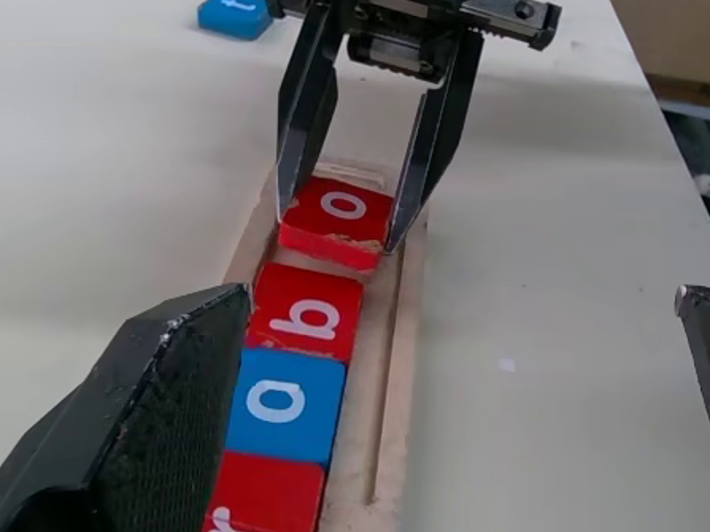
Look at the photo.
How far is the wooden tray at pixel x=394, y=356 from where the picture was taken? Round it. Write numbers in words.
eighteen centimetres
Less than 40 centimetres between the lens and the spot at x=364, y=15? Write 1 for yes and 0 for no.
1
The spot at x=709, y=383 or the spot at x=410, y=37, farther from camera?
the spot at x=410, y=37
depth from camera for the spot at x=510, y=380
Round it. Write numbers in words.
nineteen centimetres
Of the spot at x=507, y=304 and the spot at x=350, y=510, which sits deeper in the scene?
the spot at x=507, y=304
